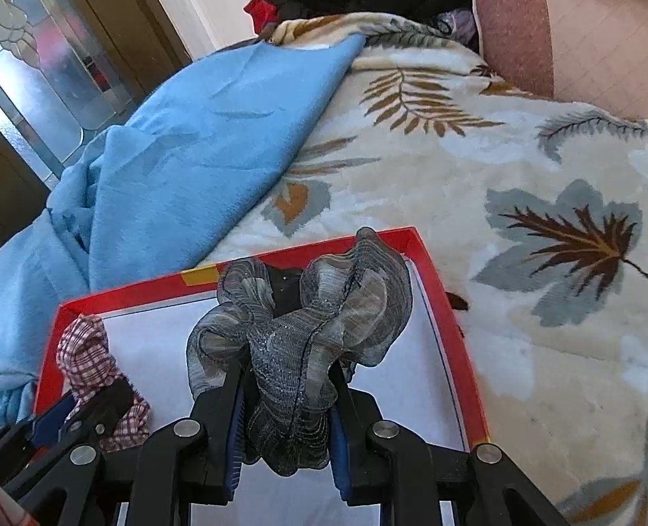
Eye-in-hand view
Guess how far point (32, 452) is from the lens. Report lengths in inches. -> roughly 4.3 inches
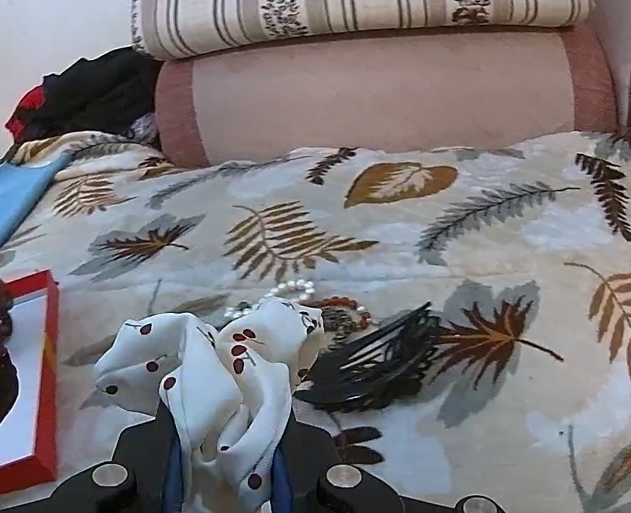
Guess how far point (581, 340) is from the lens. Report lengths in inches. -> roughly 12.1 inches
